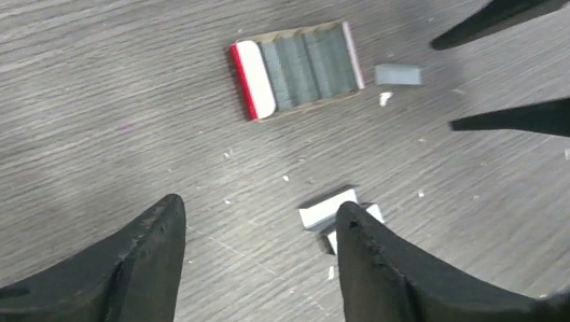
how far away is the spot at pixel (253, 183) from the spot at pixel (309, 35)
(1) 83 millimeters
(2) 153 millimeters
-> 1
Tell me the distance from the viewpoint to the spot at pixel (515, 185).
(1) 179 millimeters
(2) 96 millimeters
(3) 334 millimeters
(4) 623 millimeters
-> 3
Guess how far the spot at pixel (109, 41) is from the lens.
(1) 409 millimeters
(2) 99 millimeters
(3) 201 millimeters
-> 3
